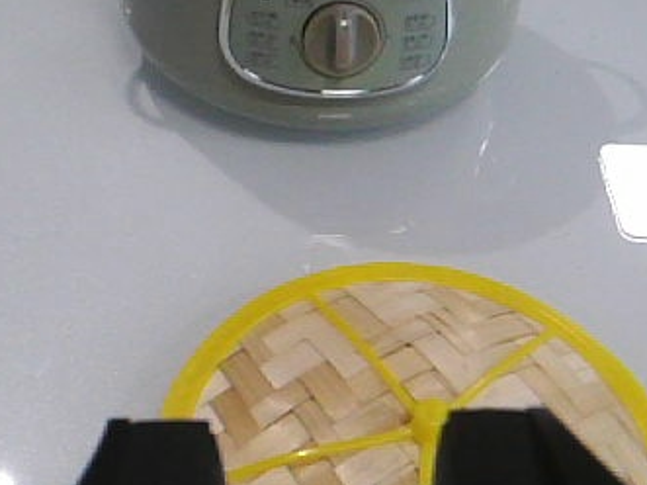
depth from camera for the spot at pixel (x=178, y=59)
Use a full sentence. The spot at pixel (x=178, y=59) sits 532 millimetres from the camera.
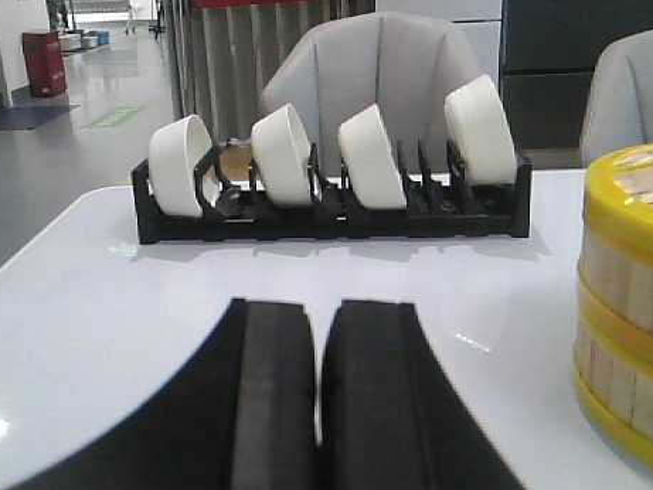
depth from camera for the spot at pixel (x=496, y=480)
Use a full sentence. The spot at pixel (x=496, y=480) sits 89 millimetres from the camera.
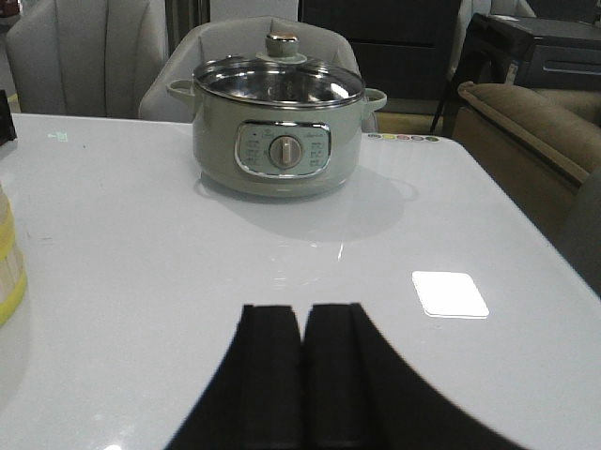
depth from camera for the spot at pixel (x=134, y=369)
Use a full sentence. The spot at pixel (x=134, y=369) sits 374 millimetres from the camera.
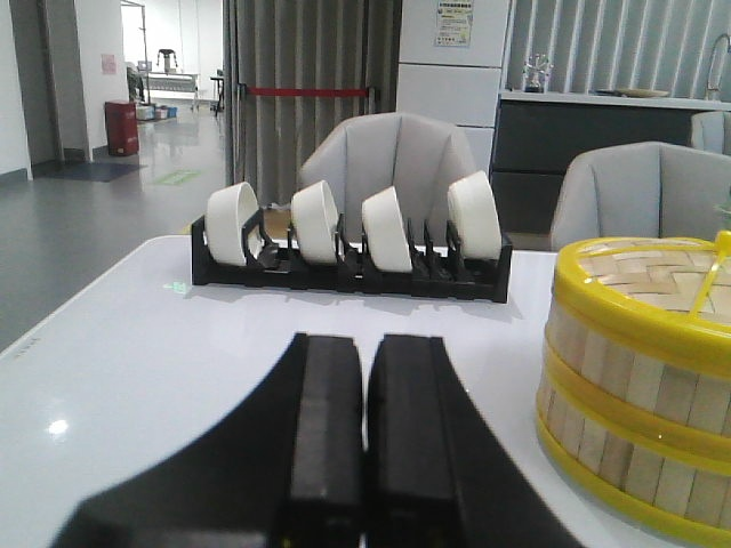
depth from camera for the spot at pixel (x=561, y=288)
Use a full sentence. The spot at pixel (x=561, y=288) sits 410 millimetres from the camera.
